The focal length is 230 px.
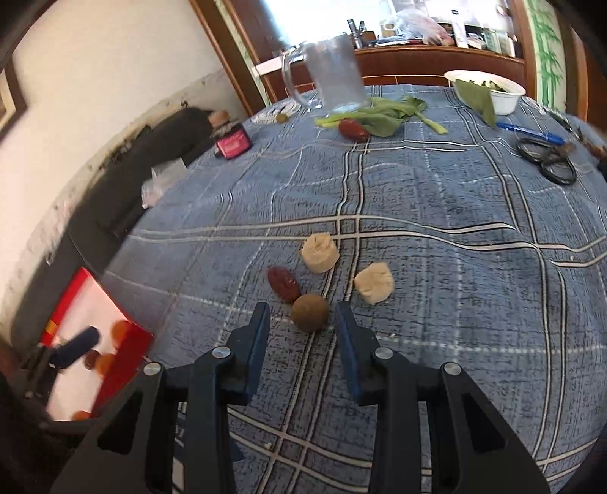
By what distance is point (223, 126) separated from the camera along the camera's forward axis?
0.335 meters

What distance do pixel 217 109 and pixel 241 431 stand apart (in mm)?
1642

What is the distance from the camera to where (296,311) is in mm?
132

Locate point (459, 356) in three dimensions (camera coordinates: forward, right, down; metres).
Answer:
(0.094, 0.085, 0.056)

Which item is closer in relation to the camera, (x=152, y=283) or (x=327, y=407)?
(x=327, y=407)

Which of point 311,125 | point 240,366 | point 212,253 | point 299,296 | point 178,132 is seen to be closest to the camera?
point 240,366

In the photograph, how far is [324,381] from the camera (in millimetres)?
112

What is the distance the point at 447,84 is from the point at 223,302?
88.3cm

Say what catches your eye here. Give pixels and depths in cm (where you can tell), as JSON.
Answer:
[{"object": "small round brown fruit", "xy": [309, 312], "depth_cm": 12.8}, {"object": "red date", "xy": [283, 282], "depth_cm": 15.1}, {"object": "pale cut chunk", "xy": [320, 251], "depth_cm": 15.8}, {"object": "worktop", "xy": [455, 304], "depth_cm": 11.2}, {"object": "clear glass mug", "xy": [334, 79]}]

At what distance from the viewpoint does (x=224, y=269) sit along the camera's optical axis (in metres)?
0.197

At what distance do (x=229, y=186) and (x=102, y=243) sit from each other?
0.924 m

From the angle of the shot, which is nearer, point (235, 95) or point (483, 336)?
point (483, 336)

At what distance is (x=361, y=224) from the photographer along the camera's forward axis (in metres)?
0.170

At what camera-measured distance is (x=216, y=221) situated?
25.3 centimetres

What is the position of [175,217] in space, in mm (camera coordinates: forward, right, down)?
(304, -182, -48)

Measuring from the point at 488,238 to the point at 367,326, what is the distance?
10.5cm

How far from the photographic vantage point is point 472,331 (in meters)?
0.098

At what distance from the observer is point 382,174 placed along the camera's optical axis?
190 mm
